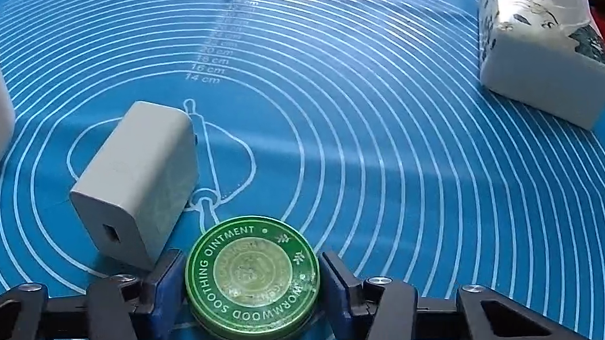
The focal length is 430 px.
### Longest visible extent of the white adapter located at (x=133, y=192)? In cm, please.
6.5

### How far is the tissue box located at (x=554, y=65) away from the white adapter located at (x=133, y=192)? In cm, please.
24.1

### depth of the white adapter located at (x=133, y=192)
In cm, please.
14.0

